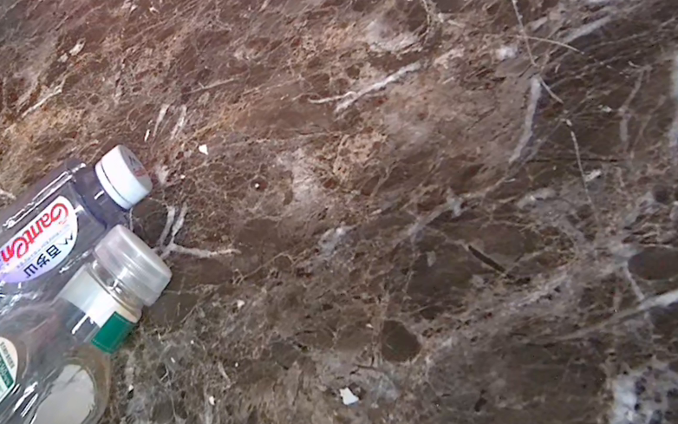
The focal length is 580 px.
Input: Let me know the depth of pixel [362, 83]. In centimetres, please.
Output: 32.4 cm
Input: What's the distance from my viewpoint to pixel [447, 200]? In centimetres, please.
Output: 28.5 cm
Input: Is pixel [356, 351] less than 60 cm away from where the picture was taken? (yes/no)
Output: yes
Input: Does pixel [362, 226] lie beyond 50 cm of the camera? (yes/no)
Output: no
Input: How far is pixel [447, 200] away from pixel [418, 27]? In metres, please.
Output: 0.097 m
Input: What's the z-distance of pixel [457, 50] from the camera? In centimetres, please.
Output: 31.3 cm
